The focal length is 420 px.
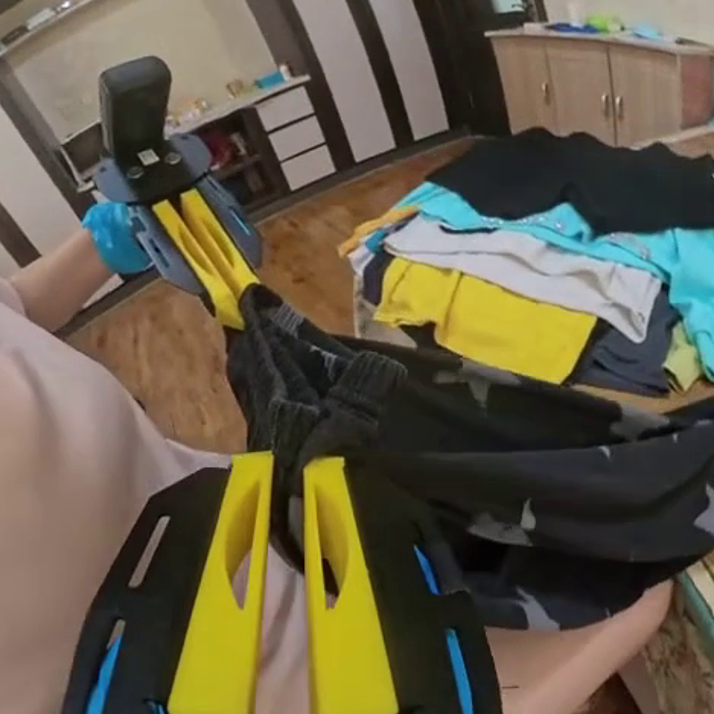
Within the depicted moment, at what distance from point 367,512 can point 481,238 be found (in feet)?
2.541

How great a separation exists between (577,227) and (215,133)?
8.575ft

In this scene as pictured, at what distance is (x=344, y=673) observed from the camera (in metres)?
0.056

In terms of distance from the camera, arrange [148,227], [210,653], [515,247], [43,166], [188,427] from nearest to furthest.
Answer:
[210,653], [148,227], [515,247], [188,427], [43,166]

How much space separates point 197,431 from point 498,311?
47.82 inches

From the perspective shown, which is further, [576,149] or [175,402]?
[175,402]

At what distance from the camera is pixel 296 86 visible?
2.541 m

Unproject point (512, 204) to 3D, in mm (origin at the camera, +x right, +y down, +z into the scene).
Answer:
(310, -307, 823)

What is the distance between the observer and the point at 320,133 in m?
2.761

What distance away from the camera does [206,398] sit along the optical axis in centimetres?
163.2

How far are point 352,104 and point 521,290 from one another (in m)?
2.623

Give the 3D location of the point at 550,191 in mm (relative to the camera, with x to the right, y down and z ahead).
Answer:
(392, -342, 814)

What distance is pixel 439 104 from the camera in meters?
2.970

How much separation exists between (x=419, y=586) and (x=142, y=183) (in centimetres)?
26.7

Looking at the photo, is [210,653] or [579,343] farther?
[579,343]

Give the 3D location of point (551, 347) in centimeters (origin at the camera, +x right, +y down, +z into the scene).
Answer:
(28.5, -2.3, 60.9)

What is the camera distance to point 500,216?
81.3cm

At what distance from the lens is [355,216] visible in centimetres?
248.7

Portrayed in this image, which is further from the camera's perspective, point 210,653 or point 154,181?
point 154,181

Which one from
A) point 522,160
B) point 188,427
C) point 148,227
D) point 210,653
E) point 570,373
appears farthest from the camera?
point 188,427

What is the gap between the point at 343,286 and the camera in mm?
1958

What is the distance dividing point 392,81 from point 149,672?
337.0 cm

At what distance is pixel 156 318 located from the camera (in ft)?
7.483
